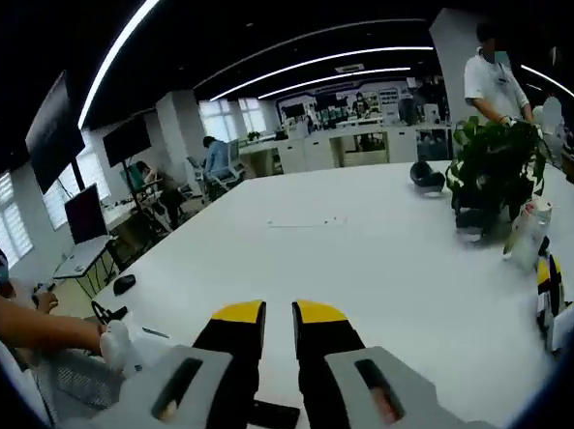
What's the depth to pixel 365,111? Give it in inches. Roughly 146.1 inches
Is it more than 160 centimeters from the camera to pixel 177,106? Yes
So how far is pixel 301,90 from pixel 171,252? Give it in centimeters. Roughly 508.0 centimeters
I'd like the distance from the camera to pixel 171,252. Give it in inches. Roughly 26.4 inches
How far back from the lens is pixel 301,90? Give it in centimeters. Roughly 447.0 centimeters
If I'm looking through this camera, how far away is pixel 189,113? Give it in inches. Roughly 142.4 inches
